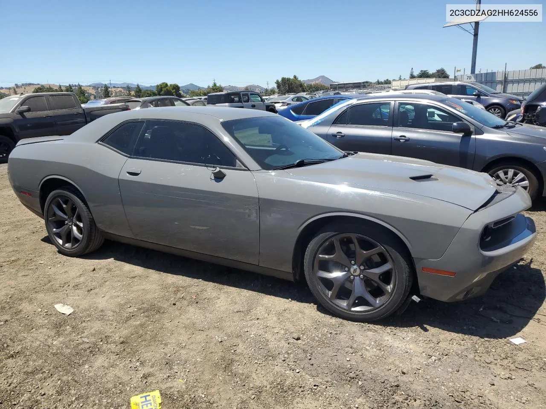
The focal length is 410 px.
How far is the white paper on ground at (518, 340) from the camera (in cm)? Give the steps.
Edge pixels: (509, 339), (526, 341)
Real size ≈ 11.3 cm
Apparent size = √((526 - 509)² + (341 - 339)²) = 17 px
Distance = focal length · real size / apparent size = 410 · 11.3 / 17 = 272.5 cm
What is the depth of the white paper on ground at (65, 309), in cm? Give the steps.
Edge pixels: (53, 306), (73, 311)
Real size ≈ 16.8 cm
Apparent size = √((73 - 53)² + (311 - 306)²) = 21 px
Distance = focal length · real size / apparent size = 410 · 16.8 / 21 = 328.0 cm
